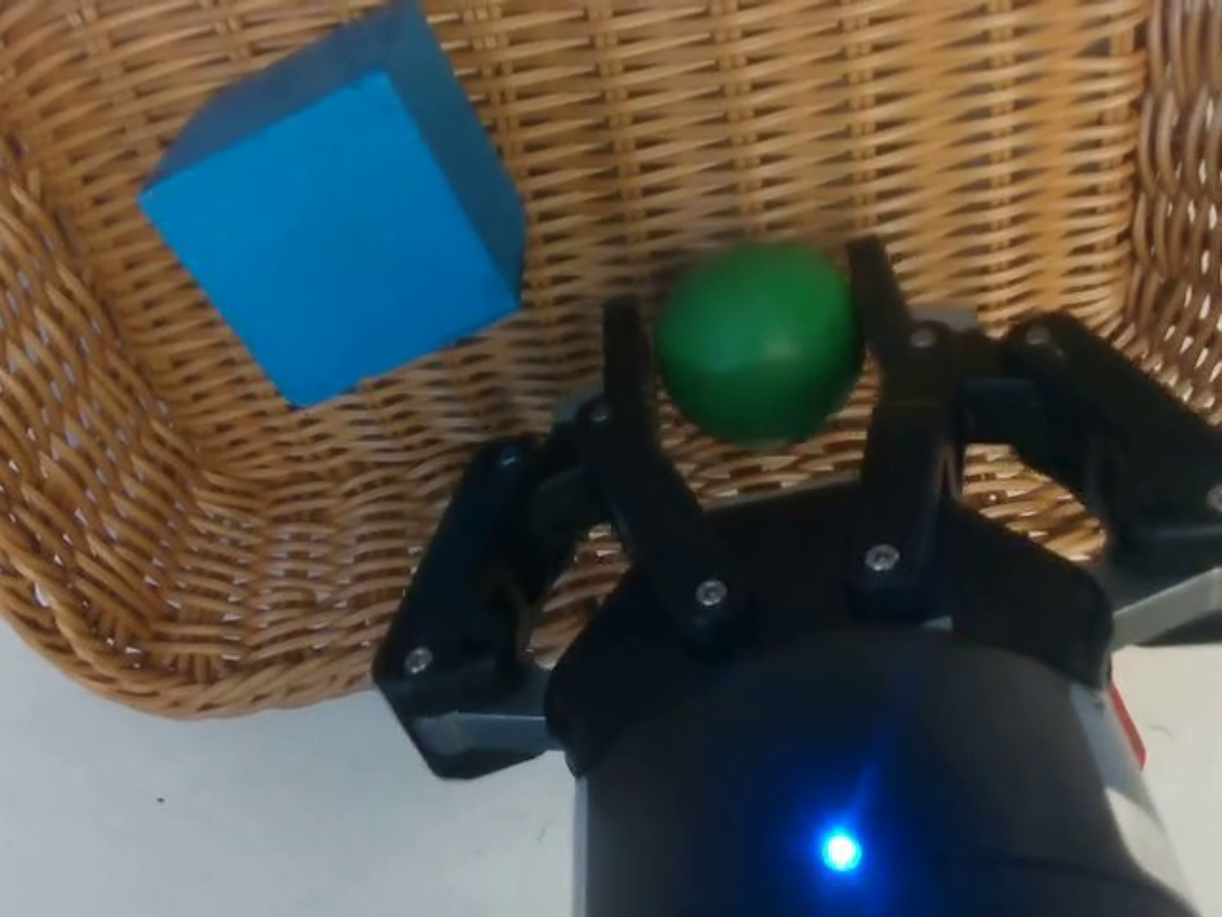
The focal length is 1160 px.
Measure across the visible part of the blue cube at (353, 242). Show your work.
True size ≈ 6.3 cm
Endpoints: (263, 73), (413, 355)
Size in the image = √((413 − 263)² + (355 − 73)²) = 319 px
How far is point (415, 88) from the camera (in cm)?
20.4
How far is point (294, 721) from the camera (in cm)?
39.6
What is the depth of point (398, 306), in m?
0.215
